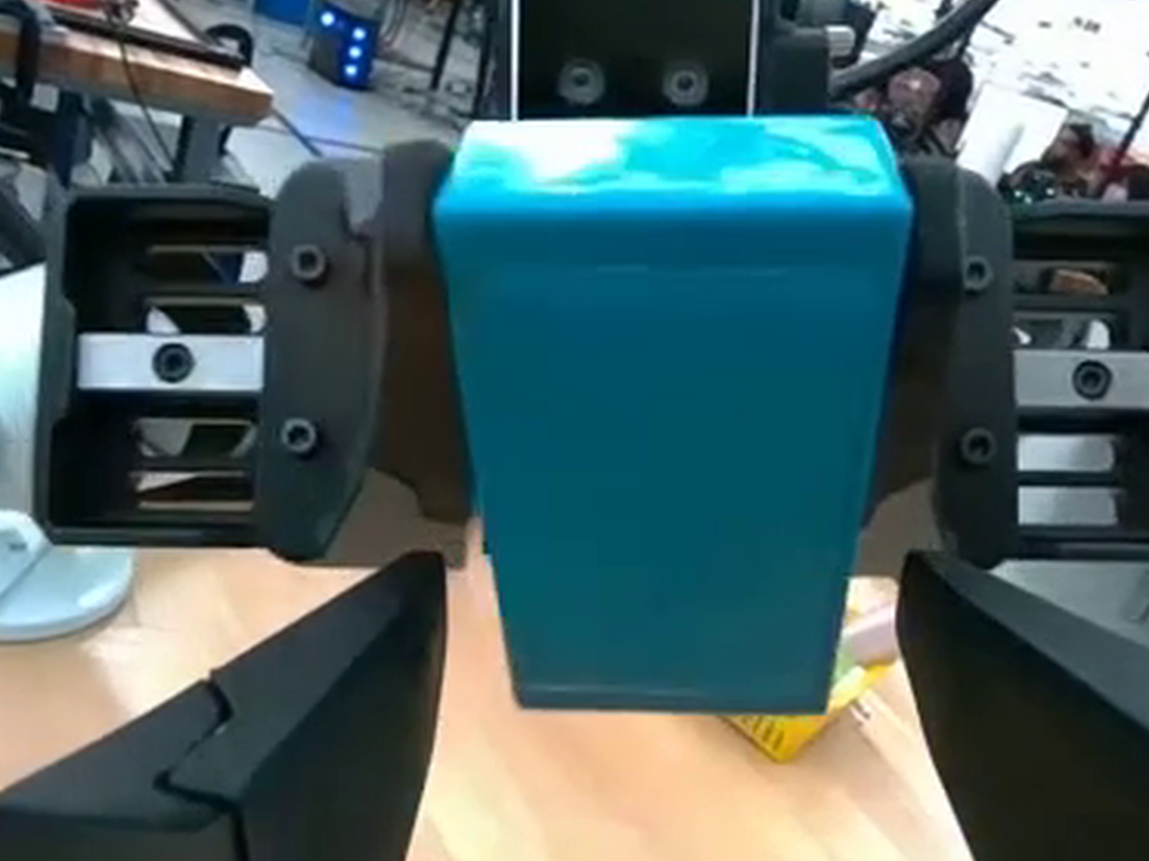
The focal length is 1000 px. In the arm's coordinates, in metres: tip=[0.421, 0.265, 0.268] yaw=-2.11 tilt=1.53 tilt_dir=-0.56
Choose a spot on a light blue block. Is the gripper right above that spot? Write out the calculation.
Light blue block: at (670, 249)
Going straight down, the gripper lands at: (689, 600)
Offset right in the picture ~ -0.016 m
Offset up in the picture ~ -0.010 m, ignoring height (the point only appears above the landing spot because of the viewpoint)
Picture right, in the arm's axes = (cos(yaw), sin(yaw)) = (cos(-2.11), sin(-2.11)) = (-0.513, -0.858)
Picture up, in the arm's axes = (-sin(yaw), cos(yaw)) = (0.858, -0.513)
Move = offset right * picture right + offset up * picture up = -0.016 * (-0.513, -0.858) + (-0.010) * (0.858, -0.513) = (0.000, 0.019) m
Goal = tip + move = (0.421, 0.265) + (0.000, 0.019) = (0.421, 0.284) m
Length of the move = sqrt(0.000**2 + 0.019**2) = 0.019 m
Lined up (within 0.02 m)? 0.019 < 0.02, so yes
